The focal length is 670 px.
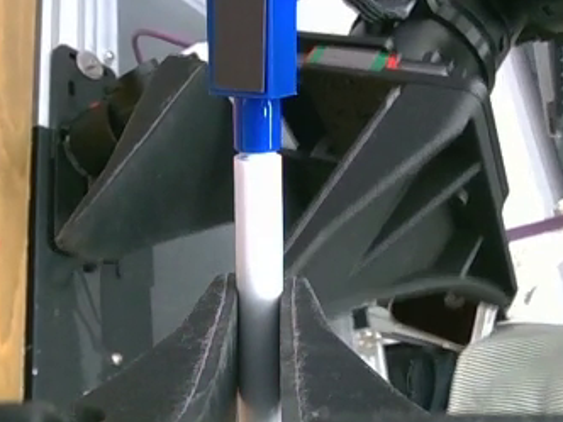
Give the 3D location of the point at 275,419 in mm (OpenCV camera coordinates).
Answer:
(0, 11, 34)

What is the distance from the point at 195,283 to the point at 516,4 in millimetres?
487

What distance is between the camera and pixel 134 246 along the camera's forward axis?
0.212 m

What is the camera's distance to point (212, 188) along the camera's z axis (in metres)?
0.234

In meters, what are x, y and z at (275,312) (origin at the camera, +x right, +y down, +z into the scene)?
(-0.001, 0.018, 0.116)

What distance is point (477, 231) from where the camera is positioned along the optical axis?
21.0cm

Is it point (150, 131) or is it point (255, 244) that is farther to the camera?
point (150, 131)

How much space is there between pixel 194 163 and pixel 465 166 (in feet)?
0.297

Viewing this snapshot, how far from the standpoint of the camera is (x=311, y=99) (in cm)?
22.2

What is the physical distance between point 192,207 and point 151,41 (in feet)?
1.801

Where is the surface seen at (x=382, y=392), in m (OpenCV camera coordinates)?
(0.013, 0.023, 0.083)

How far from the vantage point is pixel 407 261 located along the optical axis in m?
0.192

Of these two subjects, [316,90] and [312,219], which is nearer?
[312,219]

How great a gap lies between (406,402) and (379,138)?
10.1 centimetres

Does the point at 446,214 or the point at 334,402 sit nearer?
the point at 334,402

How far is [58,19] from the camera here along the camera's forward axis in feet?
2.034

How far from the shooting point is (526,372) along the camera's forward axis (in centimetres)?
104.1

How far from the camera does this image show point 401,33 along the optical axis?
22.9 cm

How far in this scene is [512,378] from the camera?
1047mm

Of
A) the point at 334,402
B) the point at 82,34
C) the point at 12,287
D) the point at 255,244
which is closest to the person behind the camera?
the point at 334,402

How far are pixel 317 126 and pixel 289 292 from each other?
4.63 inches

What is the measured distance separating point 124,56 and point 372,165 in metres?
0.571

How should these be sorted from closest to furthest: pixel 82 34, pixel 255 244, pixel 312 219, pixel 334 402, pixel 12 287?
1. pixel 334 402
2. pixel 255 244
3. pixel 312 219
4. pixel 12 287
5. pixel 82 34
